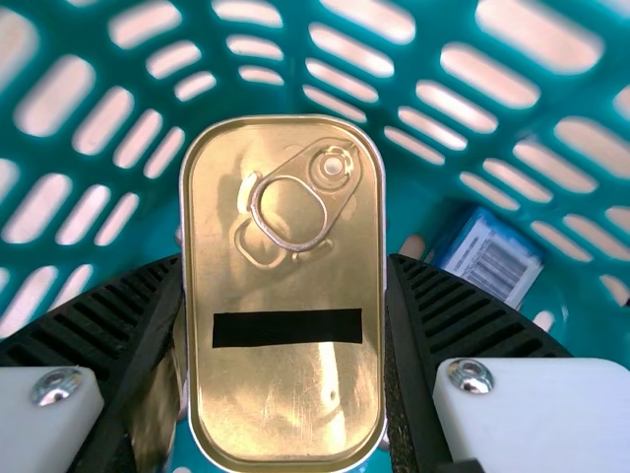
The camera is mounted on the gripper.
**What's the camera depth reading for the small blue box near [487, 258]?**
The distance from the camera to the small blue box near [487, 258] comes out to 15.4 cm.

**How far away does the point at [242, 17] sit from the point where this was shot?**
The point at [242, 17] lies at roughly 10.7 cm from the camera.

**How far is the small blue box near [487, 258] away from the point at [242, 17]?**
Measured point to point, the small blue box near [487, 258] and the point at [242, 17] are 12.4 cm apart.

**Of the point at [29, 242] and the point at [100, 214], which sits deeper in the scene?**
Between the point at [29, 242] and the point at [100, 214], the object deeper in the scene is the point at [100, 214].

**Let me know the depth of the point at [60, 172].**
Looking through the camera, the point at [60, 172] is about 10.6 cm away.

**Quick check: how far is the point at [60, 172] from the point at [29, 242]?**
As the crow flies, the point at [60, 172] to the point at [29, 242] is 2.3 cm.

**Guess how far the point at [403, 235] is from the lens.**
The depth of the point at [403, 235] is 17.5 cm.

